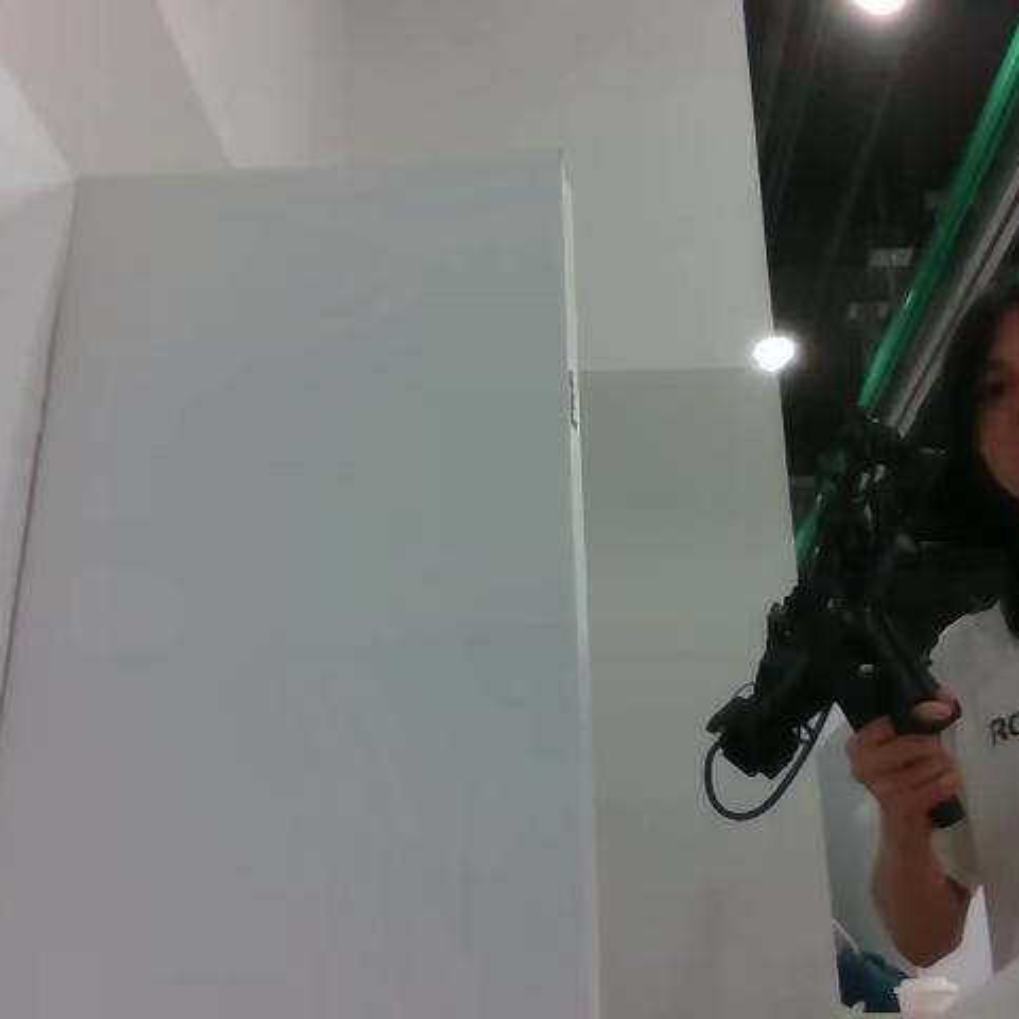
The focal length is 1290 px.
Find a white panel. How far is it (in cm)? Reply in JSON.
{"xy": [304, 593], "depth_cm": 84.1}
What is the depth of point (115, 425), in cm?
87.5
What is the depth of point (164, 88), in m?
1.213
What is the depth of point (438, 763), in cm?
81.0
